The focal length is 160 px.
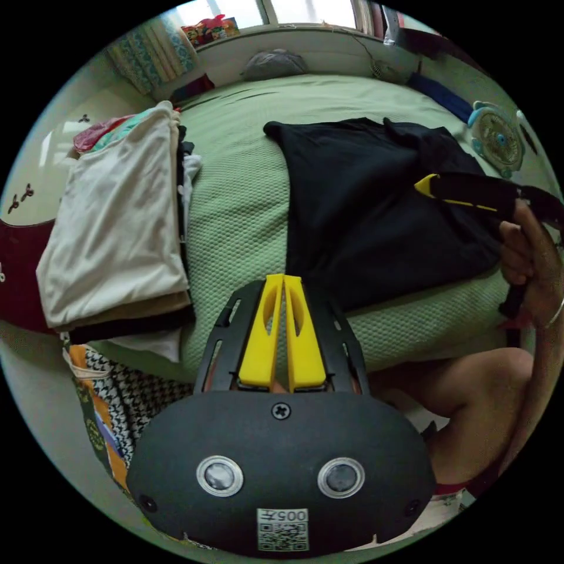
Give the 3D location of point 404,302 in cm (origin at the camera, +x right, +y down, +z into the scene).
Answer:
(13.0, 1.8, 15.3)

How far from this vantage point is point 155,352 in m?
0.175

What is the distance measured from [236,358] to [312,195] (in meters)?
0.192

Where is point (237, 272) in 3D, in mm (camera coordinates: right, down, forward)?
(-56, -16, 188)

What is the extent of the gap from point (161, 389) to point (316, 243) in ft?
1.707

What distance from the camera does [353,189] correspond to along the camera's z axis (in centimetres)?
18.1

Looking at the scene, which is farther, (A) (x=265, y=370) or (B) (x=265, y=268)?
(B) (x=265, y=268)

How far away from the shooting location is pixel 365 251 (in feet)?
0.555

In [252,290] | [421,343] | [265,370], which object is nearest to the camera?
[265,370]

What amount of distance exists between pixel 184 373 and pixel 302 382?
0.228 m

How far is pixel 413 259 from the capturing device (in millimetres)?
157

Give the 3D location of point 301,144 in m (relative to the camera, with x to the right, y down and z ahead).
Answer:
(0.025, -0.231, 0.210)

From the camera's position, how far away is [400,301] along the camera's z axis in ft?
0.505

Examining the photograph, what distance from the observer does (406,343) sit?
0.492 ft

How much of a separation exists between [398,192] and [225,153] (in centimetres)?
29.2

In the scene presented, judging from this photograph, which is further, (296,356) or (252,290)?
(252,290)

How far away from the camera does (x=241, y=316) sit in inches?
3.42

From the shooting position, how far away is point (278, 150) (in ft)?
0.716

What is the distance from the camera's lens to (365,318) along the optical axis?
159mm

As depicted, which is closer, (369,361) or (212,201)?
(369,361)

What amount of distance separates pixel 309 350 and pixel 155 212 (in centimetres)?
19.8

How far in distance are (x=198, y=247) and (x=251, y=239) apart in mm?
75

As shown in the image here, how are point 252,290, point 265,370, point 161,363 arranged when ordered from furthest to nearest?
point 161,363 > point 252,290 > point 265,370
